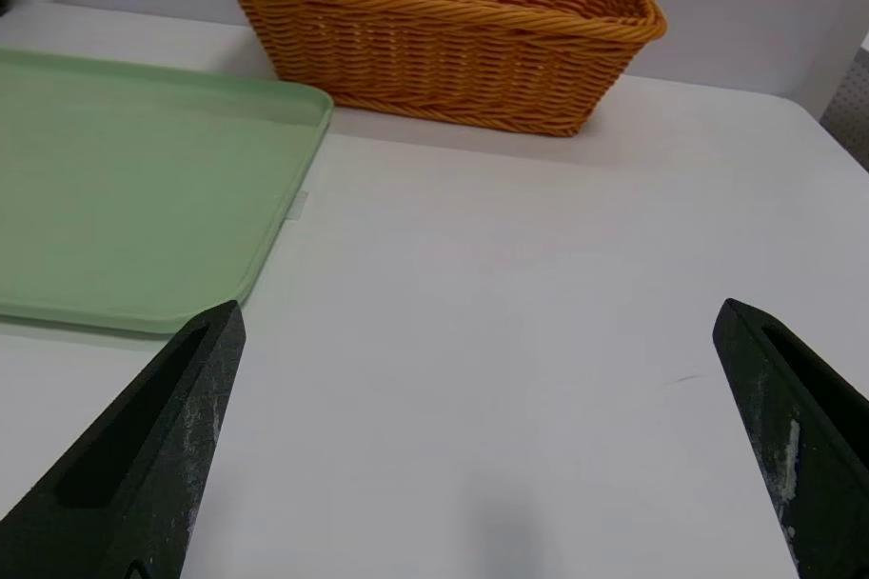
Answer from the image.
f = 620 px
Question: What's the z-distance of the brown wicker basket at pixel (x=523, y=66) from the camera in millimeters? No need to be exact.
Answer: 398 millimetres.

